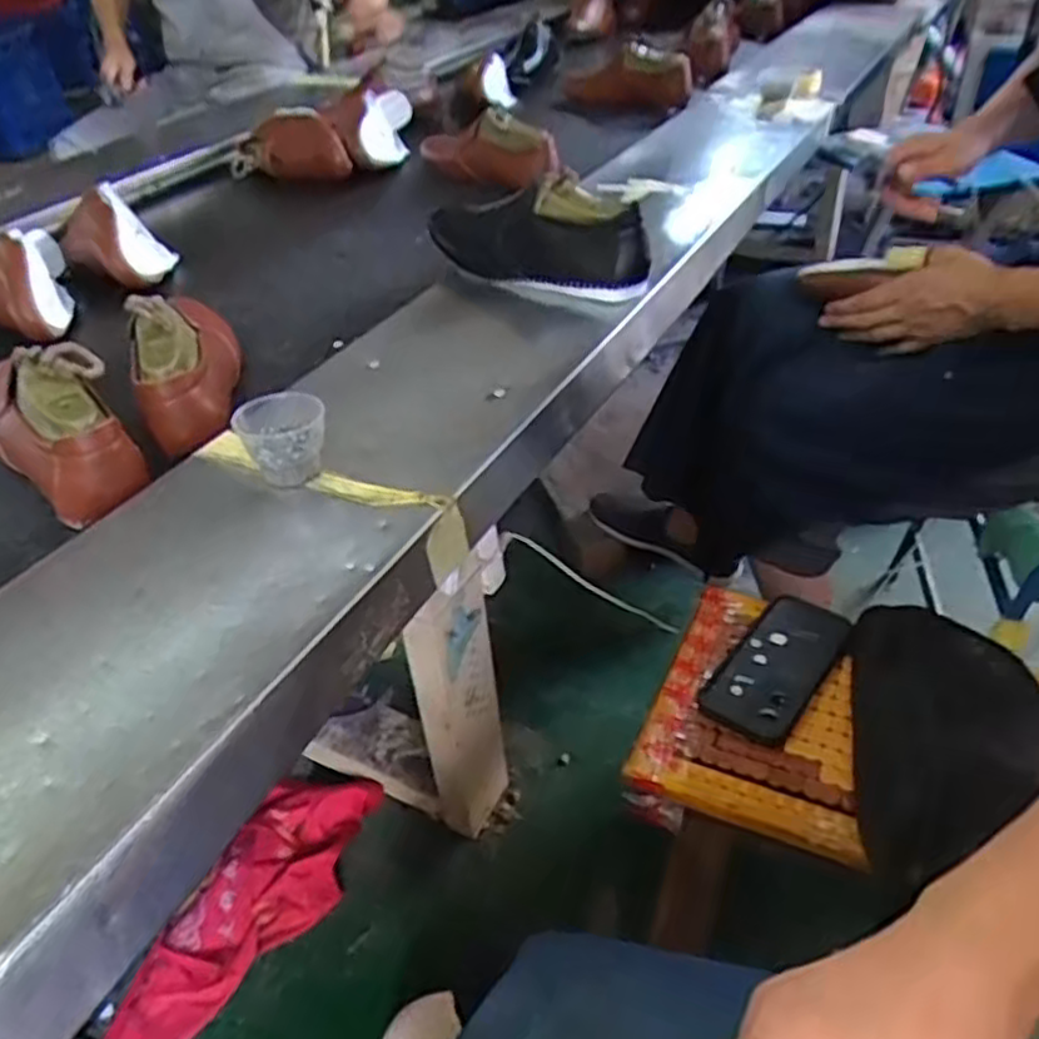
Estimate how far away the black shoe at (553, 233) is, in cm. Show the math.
Opposite edges: (429, 222), (651, 256)
True span across the view ~ 23.5 cm
Span in the image = sqrt((651 - 429)**2 + (256 - 222)**2) = 225 px
Focal length ~ 840 px
Depth = focal length * true span / span in the image = 840 * 23.5 / 225 = 87.7 cm
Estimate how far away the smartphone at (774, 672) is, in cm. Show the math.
Opposite edges: (814, 606), (730, 730)
True span across the view ~ 13.6 cm
Span in the image = sqrt((814 - 730)**2 + (730 - 606)**2) = 150 px
Depth = focal length * true span / span in the image = 840 * 13.6 / 150 = 76.2 cm
